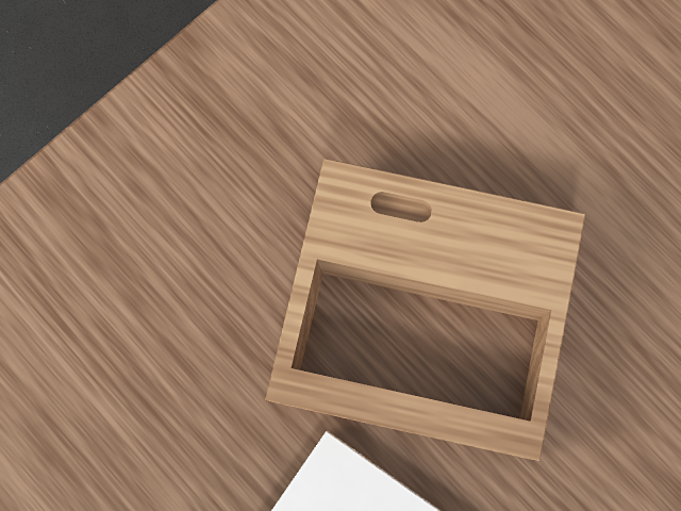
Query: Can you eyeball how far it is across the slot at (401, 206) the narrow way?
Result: 11 mm
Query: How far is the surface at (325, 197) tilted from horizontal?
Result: 0 deg
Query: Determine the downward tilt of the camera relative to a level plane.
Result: 79 deg
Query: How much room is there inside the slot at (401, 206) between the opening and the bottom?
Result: 8 mm
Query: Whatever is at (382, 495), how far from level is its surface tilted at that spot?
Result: 0 deg
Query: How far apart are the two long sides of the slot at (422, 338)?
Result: 50 mm
